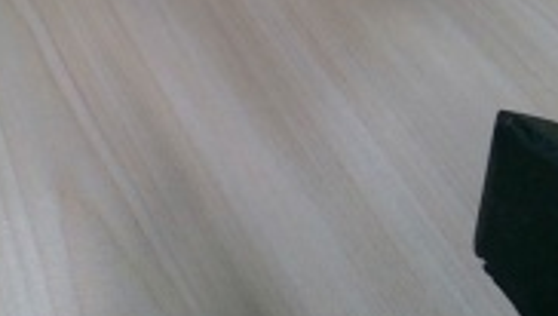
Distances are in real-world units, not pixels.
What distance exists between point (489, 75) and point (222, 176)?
0.252 ft

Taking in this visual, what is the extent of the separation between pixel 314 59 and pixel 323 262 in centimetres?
5.8

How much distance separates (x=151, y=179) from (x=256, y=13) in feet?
0.198

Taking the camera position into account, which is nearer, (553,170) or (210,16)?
(553,170)

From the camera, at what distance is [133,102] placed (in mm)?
186

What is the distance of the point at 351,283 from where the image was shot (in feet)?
0.543

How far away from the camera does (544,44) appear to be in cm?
19.3

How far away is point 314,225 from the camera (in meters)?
0.171

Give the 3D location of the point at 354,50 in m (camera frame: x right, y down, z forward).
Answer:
(0.021, -0.031, 0.193)

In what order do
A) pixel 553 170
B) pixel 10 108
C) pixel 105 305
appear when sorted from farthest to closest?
pixel 10 108
pixel 105 305
pixel 553 170

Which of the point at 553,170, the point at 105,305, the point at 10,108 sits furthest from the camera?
the point at 10,108

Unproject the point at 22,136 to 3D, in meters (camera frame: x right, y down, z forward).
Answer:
(-0.073, -0.006, 0.181)

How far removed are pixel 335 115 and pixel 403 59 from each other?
0.084 ft

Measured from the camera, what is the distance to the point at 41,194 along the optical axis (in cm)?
17.4

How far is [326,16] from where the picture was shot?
0.649 ft

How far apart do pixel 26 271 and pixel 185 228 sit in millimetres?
42

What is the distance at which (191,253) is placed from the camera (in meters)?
0.168

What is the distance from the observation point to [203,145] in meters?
0.180

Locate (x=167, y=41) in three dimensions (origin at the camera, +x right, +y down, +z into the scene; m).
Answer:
(-0.033, -0.035, 0.195)

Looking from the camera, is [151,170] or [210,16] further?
[210,16]

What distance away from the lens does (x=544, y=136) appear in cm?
9.2
